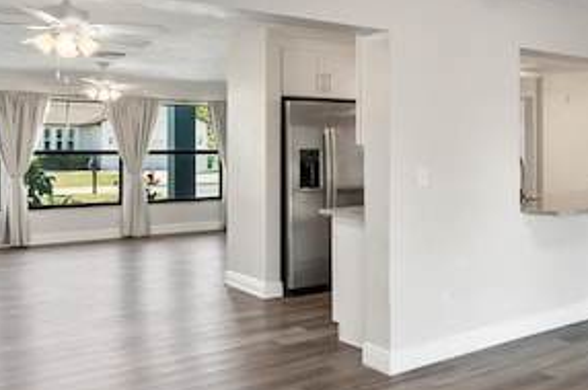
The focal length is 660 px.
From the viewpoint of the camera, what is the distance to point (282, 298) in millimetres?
6411

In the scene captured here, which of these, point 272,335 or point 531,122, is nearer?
point 272,335

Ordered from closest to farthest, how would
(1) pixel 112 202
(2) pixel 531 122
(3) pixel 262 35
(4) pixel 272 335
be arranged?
1. (4) pixel 272 335
2. (3) pixel 262 35
3. (2) pixel 531 122
4. (1) pixel 112 202

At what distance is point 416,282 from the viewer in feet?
13.6

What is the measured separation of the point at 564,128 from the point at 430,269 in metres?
5.43

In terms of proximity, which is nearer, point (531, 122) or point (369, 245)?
point (369, 245)

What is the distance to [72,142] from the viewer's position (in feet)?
37.7

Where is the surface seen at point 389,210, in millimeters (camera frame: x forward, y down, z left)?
(4030, 94, -594)

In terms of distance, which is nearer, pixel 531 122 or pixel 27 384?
pixel 27 384

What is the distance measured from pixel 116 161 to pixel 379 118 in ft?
27.0

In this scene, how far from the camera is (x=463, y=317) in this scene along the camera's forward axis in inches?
171

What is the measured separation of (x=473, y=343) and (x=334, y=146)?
2694 mm

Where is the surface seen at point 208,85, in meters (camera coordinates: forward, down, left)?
(12.02, -1.93, 1.40)

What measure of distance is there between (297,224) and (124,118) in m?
5.70

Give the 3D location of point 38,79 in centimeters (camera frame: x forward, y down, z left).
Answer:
(1078, -174, 365)

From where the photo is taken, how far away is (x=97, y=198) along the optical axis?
11.6 metres

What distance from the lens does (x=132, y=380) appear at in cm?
433

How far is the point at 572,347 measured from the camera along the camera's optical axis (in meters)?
4.33

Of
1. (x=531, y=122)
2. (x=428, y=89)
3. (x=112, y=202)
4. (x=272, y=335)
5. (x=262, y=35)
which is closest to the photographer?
(x=428, y=89)

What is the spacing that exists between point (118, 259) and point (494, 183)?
605cm

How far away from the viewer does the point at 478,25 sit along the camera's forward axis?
4310 mm

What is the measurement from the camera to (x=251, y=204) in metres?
6.74

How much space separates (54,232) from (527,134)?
728cm
